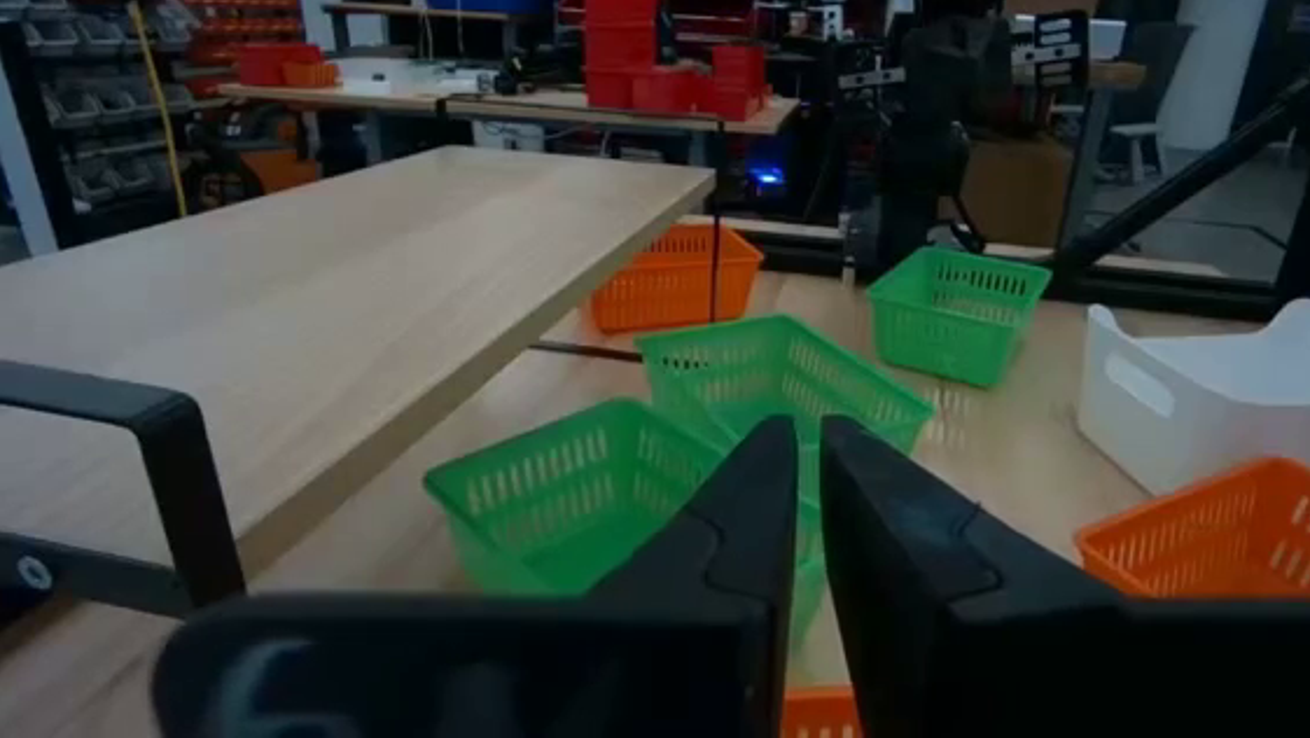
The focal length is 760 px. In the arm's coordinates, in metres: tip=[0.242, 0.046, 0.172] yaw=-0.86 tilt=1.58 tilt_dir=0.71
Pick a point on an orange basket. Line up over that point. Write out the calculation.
Orange basket: at (1266, 531)
Going straight down, the gripper lands at: (799, 678)
Offset right in the picture ~ 0.250 m
Offset up in the picture ~ 0.215 m
Picture right, in the arm's axes = (cos(yaw), sin(yaw)) = (cos(-0.86), sin(-0.86)) = (0.652, -0.758)
Picture up, in the arm's axes = (-sin(yaw), cos(yaw)) = (0.758, 0.652)
Move = offset right * picture right + offset up * picture up = 0.250 * (0.652, -0.758) + 0.215 * (0.758, 0.652) = (0.326, -0.049) m
Goal = tip + move = (0.242, 0.046) + (0.326, -0.049) = (0.568, -0.003) m
Length of the move = sqrt(0.326**2 + (-0.049)**2) = 0.330 m
Lined up before the move (within 0.02 m)? 0.330 >= 0.02, so no
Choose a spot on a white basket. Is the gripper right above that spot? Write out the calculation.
White basket: at (1199, 402)
Going straight down, the gripper lands at: (799, 678)
Offset right in the picture ~ 0.229 m
Offset up in the picture ~ 0.260 m
Picture right, in the arm's axes = (cos(yaw), sin(yaw)) = (cos(-0.86), sin(-0.86)) = (0.652, -0.758)
Picture up, in the arm's axes = (-sin(yaw), cos(yaw)) = (0.758, 0.652)
Move = offset right * picture right + offset up * picture up = 0.229 * (0.652, -0.758) + 0.260 * (0.758, 0.652) = (0.346, -0.004) m
Goal = tip + move = (0.242, 0.046) + (0.346, -0.004) = (0.588, 0.042) m
Length of the move = sqrt(0.346**2 + (-0.004)**2) = 0.346 m
Lined up (within 0.02 m)? 0.346 >= 0.02, so no
